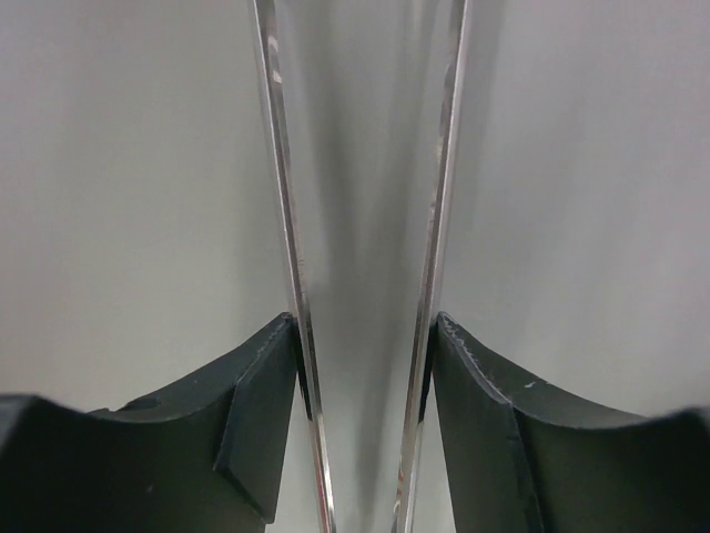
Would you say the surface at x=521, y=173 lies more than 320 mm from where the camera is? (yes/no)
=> no
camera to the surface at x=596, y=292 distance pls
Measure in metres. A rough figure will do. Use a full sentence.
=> The surface at x=596, y=292 lies at roughly 0.16 m from the camera.
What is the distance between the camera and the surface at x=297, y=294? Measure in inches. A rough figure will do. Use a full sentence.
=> In camera coordinates, the surface at x=297, y=294 has a depth of 6 in.
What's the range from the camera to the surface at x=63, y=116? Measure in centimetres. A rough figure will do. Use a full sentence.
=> The camera sees the surface at x=63, y=116 at a depth of 15 cm.
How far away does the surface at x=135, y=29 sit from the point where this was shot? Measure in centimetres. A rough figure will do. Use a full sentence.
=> The distance from the camera to the surface at x=135, y=29 is 14 cm.
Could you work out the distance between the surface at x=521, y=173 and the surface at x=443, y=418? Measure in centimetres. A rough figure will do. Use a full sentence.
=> The direct distance between the surface at x=521, y=173 and the surface at x=443, y=418 works out to 9 cm.
